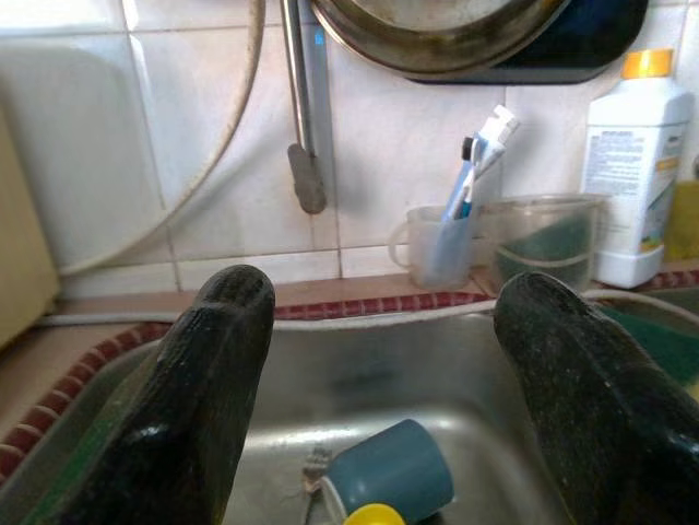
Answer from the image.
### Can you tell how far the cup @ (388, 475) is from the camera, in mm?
349 mm

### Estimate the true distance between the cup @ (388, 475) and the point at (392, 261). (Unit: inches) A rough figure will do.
9 in

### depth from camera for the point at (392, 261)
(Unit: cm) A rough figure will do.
51 cm

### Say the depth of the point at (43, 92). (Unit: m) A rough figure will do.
0.43 m

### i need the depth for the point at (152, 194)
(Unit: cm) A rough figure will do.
46 cm

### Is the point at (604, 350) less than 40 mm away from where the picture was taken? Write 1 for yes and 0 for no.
0

